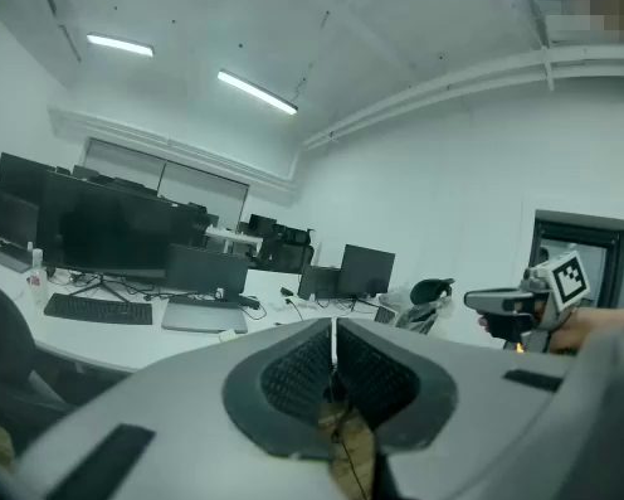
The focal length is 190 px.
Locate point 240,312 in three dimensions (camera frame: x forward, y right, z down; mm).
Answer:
(938, -361, 323)

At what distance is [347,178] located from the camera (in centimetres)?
274.9

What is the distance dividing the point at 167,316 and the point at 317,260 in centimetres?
253.6

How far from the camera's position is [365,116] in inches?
85.23

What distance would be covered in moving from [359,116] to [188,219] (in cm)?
231.3

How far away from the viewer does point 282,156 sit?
12.112ft

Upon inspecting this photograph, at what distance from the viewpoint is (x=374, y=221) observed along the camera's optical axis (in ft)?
7.26

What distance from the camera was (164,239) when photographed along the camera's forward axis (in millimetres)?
781

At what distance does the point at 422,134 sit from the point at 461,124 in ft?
1.55

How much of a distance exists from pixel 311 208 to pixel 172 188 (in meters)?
2.87

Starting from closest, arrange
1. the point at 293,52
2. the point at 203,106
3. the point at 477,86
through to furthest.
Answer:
the point at 477,86
the point at 293,52
the point at 203,106

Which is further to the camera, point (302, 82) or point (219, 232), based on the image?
point (219, 232)

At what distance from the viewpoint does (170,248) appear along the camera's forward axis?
88.8 centimetres

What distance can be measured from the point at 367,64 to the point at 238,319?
2952 mm

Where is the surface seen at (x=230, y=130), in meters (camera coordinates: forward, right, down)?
(3.117, -1.639, -2.266)

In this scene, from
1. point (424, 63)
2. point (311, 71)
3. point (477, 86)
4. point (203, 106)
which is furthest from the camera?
point (203, 106)

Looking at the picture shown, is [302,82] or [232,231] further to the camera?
[232,231]

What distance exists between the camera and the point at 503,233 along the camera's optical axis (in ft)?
3.41

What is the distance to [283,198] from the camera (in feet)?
14.03

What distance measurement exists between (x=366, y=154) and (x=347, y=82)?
3.677ft

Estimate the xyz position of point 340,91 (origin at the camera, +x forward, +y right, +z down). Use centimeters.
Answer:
(224.7, 38.7, -239.8)

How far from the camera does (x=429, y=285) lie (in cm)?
86.7

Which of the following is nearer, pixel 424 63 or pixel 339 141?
pixel 424 63
